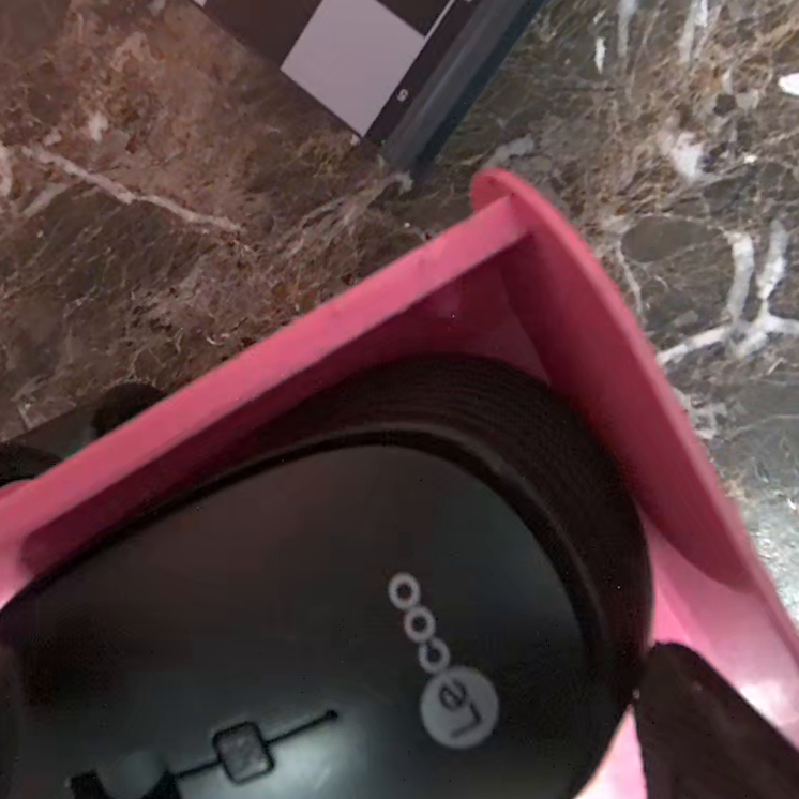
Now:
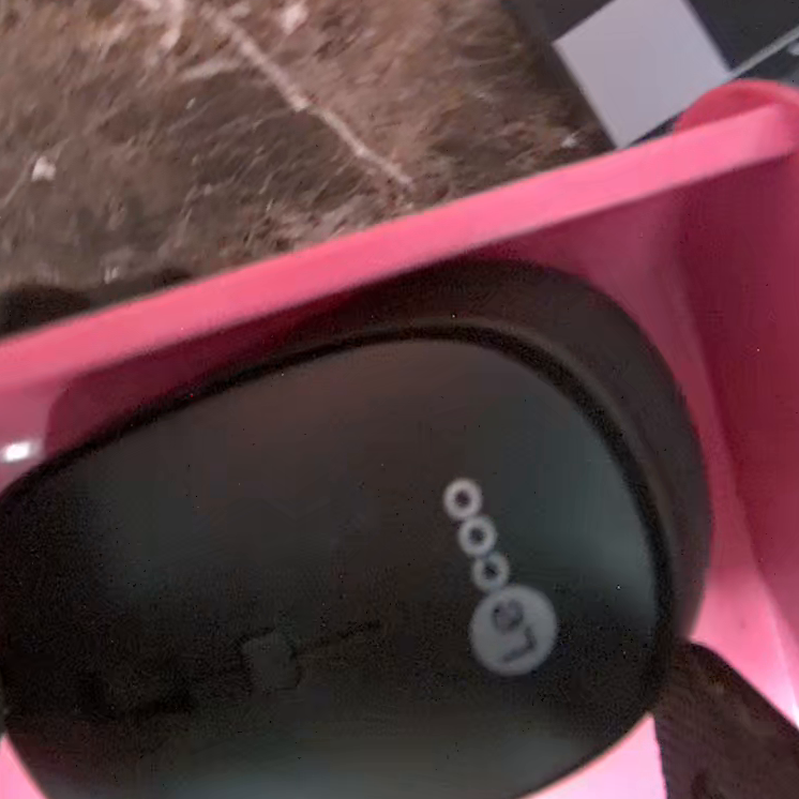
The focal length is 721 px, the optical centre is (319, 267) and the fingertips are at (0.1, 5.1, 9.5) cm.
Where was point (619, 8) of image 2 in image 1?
[318, 21]
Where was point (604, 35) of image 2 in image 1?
[315, 49]
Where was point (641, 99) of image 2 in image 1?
[366, 91]
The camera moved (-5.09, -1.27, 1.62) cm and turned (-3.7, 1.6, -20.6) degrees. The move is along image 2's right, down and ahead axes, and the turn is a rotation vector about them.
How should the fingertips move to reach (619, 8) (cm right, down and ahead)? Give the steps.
Match in image 1: (318, 21)
Lens distortion: small
Corrected for the turn = (318, 21) rotated by (3.7, -1.6, 20.6) degrees = (395, -19)
Disparity in x = 395 - 619 = -224 px
Pixels from centre = 395 - 319 = 76 px
Depth = (focal length * move right - pixels from centre * move ahead) / disparity = (721 * (-5.09) - 76 * 1.62) / (-224) = (-3669.89 - 123.12) / (-224) = -3793.01 / (-224) = 16.9 cm
Right of the camera ~ 7.0 cm
Down from the camera ~ -5.7 cm
Offset = (right, down, depth) - fingertips = (7.0, -5.7, 16.9) - (0.1, 5.1, 9.5) = (6.9, -10.8, 7.4) cm
Is that point where the fingertips would close? no
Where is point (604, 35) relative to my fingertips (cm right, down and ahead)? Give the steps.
Match in image 1: (315, 49)
Lens distortion: small
Corrected for the turn = (315, 49) rotated by (3.7, -1.6, 20.6) degrees = (382, 8)
Disparity in x = 382 - 604 = -222 px
Pixels from centre = 382 - 319 = 63 px
Depth = (focal length * move right - pixels from centre * move ahead) / disparity = (721 * (-5.09) - 63 * 1.62) / (-222) = (-3669.89 - 102.06) / (-222) = -3771.95 / (-222) = 17.0 cm
Right of the camera ~ 6.7 cm
Down from the camera ~ -5.1 cm
Offset = (right, down, depth) - fingertips = (6.7, -5.1, 17.0) - (0.1, 5.1, 9.5) = (6.6, -10.2, 7.5) cm
Is that point where the fingertips would close? no
